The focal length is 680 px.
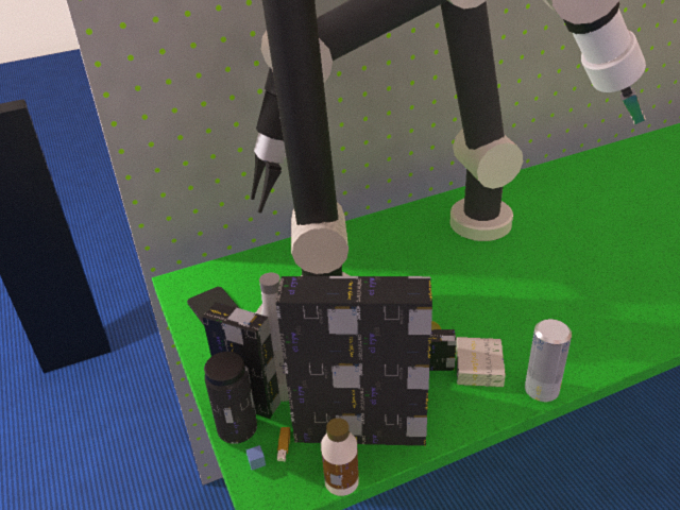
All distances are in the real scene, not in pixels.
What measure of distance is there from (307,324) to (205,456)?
1.140 meters

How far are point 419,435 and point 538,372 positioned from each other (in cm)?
20.8

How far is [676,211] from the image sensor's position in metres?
1.477

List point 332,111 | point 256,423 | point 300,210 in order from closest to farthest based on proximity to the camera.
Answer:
point 256,423
point 300,210
point 332,111

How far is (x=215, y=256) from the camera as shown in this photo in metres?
1.524

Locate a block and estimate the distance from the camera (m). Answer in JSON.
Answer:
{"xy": [255, 457], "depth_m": 0.990}

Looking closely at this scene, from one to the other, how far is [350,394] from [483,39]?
2.151 ft

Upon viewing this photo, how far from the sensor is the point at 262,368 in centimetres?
100.7

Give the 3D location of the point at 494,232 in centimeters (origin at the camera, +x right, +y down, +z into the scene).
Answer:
(31.9, -4.7, 140.9)

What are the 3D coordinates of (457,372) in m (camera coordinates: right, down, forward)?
(0.193, 0.193, 1.121)

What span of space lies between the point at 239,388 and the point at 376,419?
203mm

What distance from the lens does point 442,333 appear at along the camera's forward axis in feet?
3.643

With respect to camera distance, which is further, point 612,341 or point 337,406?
point 612,341

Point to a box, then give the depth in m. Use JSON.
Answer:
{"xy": [357, 355], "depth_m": 0.912}

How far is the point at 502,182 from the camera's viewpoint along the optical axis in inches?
53.27

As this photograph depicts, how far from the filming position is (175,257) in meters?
1.482

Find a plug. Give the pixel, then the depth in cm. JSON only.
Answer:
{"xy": [284, 443], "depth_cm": 101.7}

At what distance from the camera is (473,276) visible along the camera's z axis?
1.333 m

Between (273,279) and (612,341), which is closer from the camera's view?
(273,279)

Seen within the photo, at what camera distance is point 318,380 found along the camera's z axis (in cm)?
94.7
